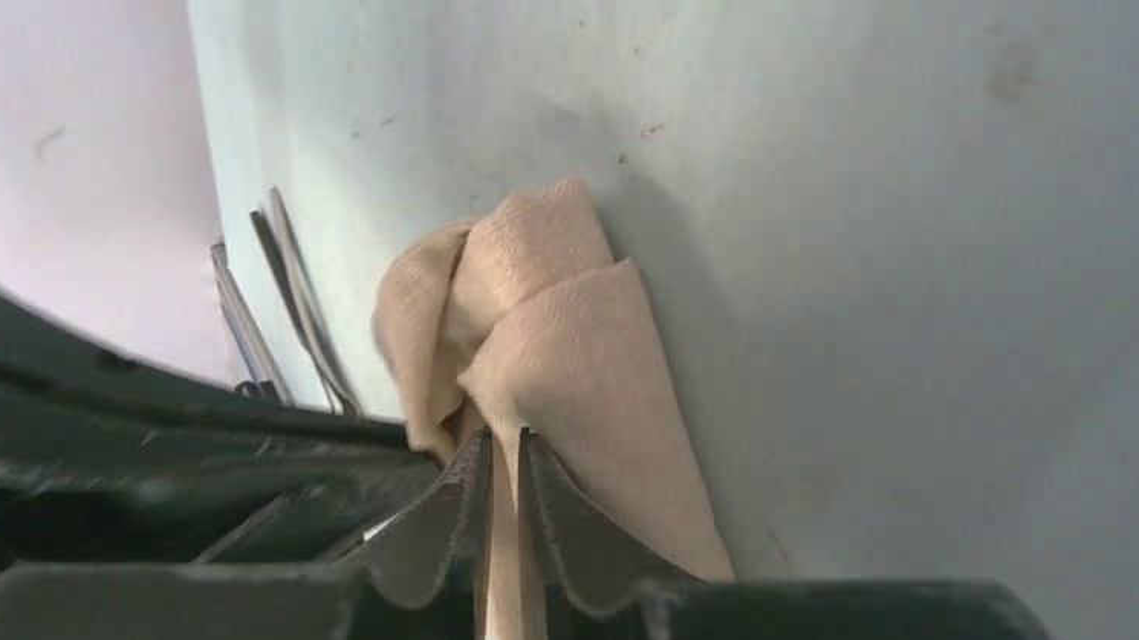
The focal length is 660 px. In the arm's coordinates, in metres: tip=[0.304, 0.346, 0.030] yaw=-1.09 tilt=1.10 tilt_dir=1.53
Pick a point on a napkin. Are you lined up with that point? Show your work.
Napkin: pixel (552, 327)
Where the gripper would land if lowered straight down: (579, 419)
Gap right in the image ≈ 0.014 m, ignoring height (the point only appears left of the landing spot because of the viewpoint)
Gap up in the image ≈ 0.032 m
Image right, in the arm's axes = (cos(yaw), sin(yaw)) = (cos(-1.09), sin(-1.09)) = (0.462, -0.887)
Image up, in the arm's axes = (-sin(yaw), cos(yaw)) = (0.887, 0.462)
Move = gap right × image right + gap up × image up = 0.014 × (0.462, -0.887) + 0.032 × (0.887, 0.462) = (0.035, 0.002) m
Target = tip + move = (0.304, 0.346) + (0.035, 0.002) = (0.339, 0.348) m
Distance to move = √(0.035² + 0.002²) = 0.035 m
Lined up (within 0.02 m)? 0.035 ≥ 0.02, so no
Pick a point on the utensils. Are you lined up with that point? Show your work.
Utensils: pixel (286, 298)
Where the gripper would land if lowered straight down: (579, 419)
Gap right in the image ≈ -0.272 m
Gap up in the image ≈ -0.049 m, ignoring height (the point only appears above the landing spot because of the viewpoint)
Image right, in the arm's axes = (cos(yaw), sin(yaw)) = (cos(-1.09), sin(-1.09)) = (0.462, -0.887)
Image up, in the arm's axes = (-sin(yaw), cos(yaw)) = (0.887, 0.462)
Move = gap right × image right + gap up × image up = -0.272 × (0.462, -0.887) + (-0.049) × (0.887, 0.462) = (-0.169, 0.219) m
Target = tip + move = (0.304, 0.346) + (-0.169, 0.219) = (0.135, 0.565) m
Distance to move = √((-0.169)² + 0.219²) = 0.277 m
Lined up (within 0.02 m)? 0.277 ≥ 0.02, so no
